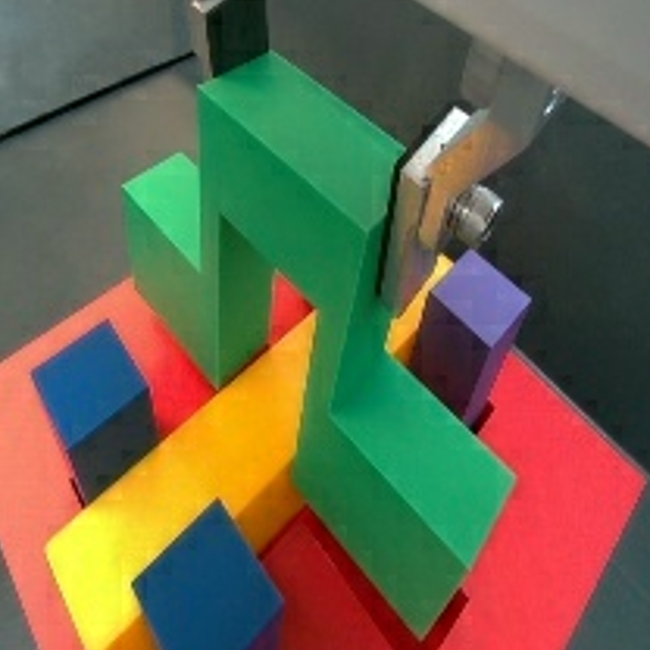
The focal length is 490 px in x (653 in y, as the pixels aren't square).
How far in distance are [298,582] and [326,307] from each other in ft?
0.32

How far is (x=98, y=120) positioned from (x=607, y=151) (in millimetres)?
382

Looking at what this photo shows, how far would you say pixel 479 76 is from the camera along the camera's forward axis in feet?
0.34

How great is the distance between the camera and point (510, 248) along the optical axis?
327mm

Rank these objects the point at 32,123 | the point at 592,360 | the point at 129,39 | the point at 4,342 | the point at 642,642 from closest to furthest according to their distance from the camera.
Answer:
1. the point at 642,642
2. the point at 4,342
3. the point at 592,360
4. the point at 32,123
5. the point at 129,39

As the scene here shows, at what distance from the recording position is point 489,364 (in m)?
0.20

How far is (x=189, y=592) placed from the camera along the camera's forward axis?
0.428 ft

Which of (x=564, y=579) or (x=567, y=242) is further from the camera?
(x=567, y=242)

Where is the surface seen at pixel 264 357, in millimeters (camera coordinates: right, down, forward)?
(-26, 10, 206)

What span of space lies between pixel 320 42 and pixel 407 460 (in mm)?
316

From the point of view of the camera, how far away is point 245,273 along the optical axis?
184 mm

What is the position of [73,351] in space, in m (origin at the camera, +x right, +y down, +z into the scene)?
(-0.087, 0.007, 0.163)

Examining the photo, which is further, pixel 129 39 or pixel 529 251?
pixel 129 39

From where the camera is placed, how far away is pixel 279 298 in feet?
0.85

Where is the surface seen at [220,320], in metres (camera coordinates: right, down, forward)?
(-0.041, -0.001, 0.187)

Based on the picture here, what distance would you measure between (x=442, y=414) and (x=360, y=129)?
0.07m

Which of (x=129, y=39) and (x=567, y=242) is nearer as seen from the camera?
(x=567, y=242)

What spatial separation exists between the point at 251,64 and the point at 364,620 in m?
0.15

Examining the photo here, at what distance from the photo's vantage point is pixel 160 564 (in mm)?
133

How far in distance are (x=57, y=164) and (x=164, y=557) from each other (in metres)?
0.33

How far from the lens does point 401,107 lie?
35.7cm

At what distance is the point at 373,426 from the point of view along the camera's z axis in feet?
0.52

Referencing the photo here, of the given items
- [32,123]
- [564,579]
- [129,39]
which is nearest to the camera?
[564,579]
